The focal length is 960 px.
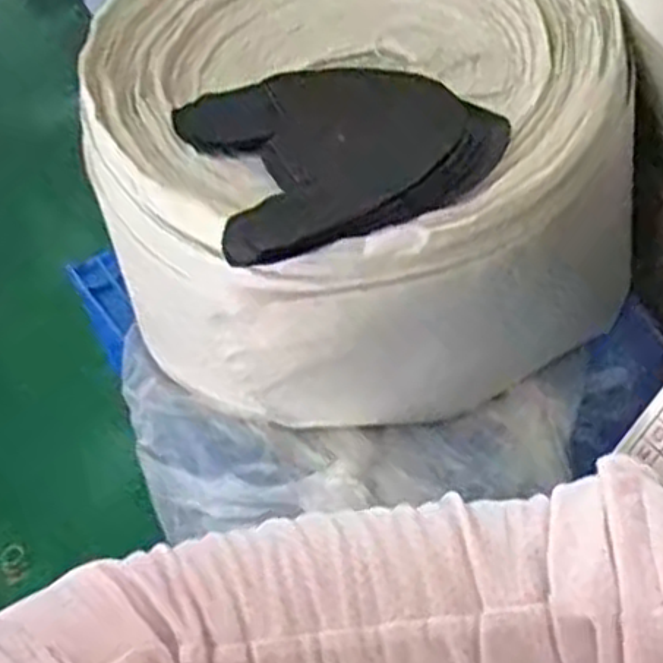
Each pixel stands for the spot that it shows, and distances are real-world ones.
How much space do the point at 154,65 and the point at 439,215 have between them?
0.931 ft

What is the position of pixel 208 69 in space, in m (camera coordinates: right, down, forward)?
(-0.095, -0.204, 0.781)

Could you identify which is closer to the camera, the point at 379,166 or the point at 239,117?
the point at 379,166

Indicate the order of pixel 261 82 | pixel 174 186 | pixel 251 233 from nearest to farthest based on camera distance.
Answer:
pixel 251 233 < pixel 174 186 < pixel 261 82

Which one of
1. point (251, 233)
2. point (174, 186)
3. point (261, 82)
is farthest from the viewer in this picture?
point (261, 82)

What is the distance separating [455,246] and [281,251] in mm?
116

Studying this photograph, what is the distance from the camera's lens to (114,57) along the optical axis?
786mm

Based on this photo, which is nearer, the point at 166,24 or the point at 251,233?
the point at 251,233

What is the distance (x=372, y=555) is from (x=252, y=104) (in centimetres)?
54.2

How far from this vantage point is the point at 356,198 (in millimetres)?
658

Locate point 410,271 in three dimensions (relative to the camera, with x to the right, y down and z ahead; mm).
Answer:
(53, -40, 645)

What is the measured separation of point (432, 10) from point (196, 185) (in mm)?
242

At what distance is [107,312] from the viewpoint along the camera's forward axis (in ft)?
3.284

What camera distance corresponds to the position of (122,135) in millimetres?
721

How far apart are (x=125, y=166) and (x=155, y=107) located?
0.072m

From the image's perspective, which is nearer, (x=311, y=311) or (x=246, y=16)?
(x=311, y=311)

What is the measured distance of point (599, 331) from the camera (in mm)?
827

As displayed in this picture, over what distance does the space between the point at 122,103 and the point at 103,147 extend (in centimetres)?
3.6

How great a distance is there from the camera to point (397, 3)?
78.9 centimetres

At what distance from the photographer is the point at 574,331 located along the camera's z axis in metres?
0.820

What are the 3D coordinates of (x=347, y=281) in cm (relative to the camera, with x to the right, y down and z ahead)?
(1.1, -3.3, 64.1)

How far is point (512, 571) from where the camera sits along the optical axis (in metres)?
0.256

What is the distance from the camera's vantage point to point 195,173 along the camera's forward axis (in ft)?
2.344
